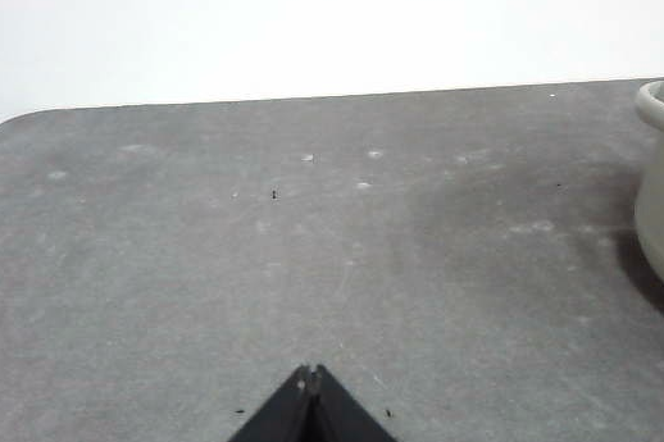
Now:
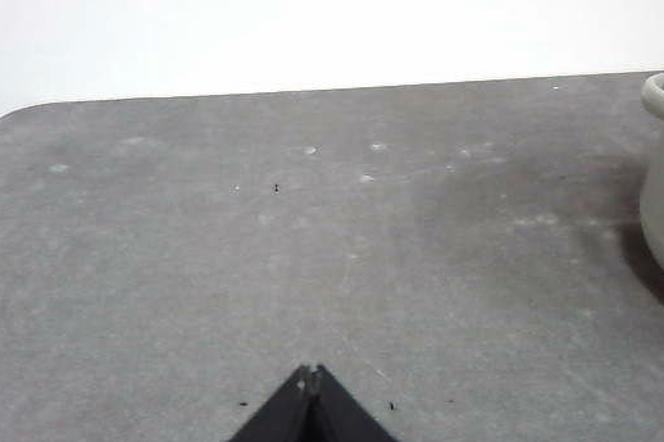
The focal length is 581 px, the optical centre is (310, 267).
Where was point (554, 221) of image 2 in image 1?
[550, 228]
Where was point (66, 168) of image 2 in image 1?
[64, 175]
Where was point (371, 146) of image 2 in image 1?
[368, 153]
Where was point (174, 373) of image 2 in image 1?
[172, 380]
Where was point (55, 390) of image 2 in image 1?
[53, 397]
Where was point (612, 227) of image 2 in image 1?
[607, 234]
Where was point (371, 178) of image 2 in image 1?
[368, 185]
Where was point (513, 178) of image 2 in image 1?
[509, 185]
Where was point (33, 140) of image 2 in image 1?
[32, 147]
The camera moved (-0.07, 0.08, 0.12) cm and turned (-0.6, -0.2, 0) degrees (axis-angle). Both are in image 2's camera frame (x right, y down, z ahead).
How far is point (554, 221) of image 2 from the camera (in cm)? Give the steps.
Match in image 1: (550, 228)
Lens distortion: small
Corrected for the turn = (550, 228) rotated by (0.6, 0.2, 0) degrees = (553, 222)
Disparity in x = 553 - 554 = -1 px, too small to triangulate
Estimated depth ≈ 41.3 cm
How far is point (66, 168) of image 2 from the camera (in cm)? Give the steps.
Match in image 1: (64, 175)
Lens distortion: small
Corrected for the turn = (64, 175) rotated by (0.6, 0.2, 0) degrees = (66, 169)
Disparity in y = 169 - 168 = 1 px, too small to triangulate
Estimated depth ≈ 54.7 cm
